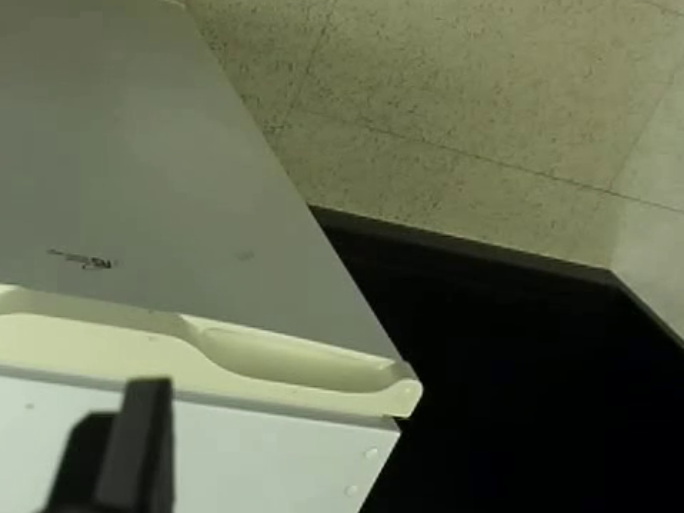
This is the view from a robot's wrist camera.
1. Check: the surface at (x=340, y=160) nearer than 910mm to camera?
No.
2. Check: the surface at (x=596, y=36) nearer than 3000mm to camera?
Yes.
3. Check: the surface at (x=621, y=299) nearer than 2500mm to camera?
Yes.
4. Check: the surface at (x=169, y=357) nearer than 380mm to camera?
No.
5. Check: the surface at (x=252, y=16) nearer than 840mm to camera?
No.
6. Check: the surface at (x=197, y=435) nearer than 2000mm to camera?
Yes.
